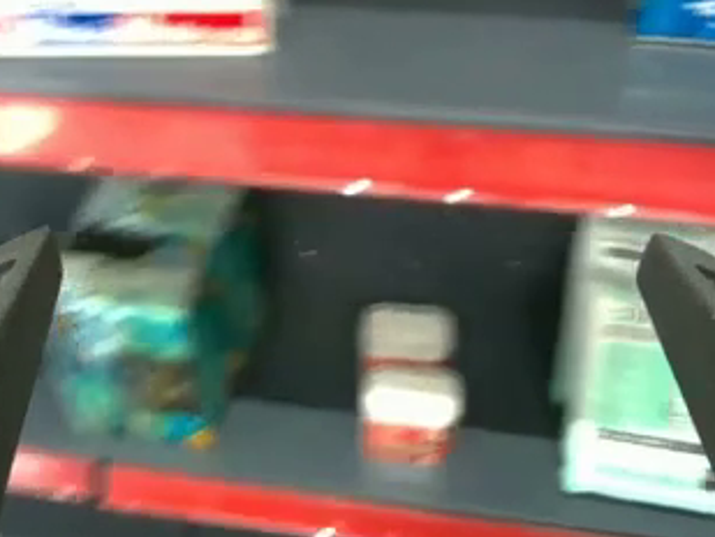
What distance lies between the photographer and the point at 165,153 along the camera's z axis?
0.44m

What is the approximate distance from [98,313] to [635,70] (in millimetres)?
434

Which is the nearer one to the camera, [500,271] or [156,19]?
[156,19]

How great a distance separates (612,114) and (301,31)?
20.3 centimetres

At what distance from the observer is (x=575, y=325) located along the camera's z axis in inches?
29.67

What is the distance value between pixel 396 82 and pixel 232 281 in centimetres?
35.4

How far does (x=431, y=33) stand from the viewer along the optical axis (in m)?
0.50

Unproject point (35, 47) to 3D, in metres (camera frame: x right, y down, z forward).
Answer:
(-0.203, -0.139, 0.474)

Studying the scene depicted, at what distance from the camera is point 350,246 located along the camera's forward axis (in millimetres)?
891

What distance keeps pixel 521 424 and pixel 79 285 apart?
44.1 centimetres

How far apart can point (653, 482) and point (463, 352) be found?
227mm

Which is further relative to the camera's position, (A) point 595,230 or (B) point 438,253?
(B) point 438,253

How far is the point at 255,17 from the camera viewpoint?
1.519ft

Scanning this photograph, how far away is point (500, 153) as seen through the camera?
419 millimetres

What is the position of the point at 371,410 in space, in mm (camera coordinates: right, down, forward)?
(12, 129, 686)

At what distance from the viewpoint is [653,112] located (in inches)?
16.76

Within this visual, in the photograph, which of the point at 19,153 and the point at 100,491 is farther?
the point at 100,491

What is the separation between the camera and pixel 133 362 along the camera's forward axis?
655mm

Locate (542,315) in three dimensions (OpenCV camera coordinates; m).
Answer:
(0.208, 0.055, 0.882)

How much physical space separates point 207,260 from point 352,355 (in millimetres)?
235

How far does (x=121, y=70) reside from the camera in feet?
1.50

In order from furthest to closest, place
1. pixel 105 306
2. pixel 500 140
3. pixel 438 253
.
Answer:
1. pixel 438 253
2. pixel 105 306
3. pixel 500 140

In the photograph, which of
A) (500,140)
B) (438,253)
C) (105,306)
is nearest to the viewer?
(500,140)
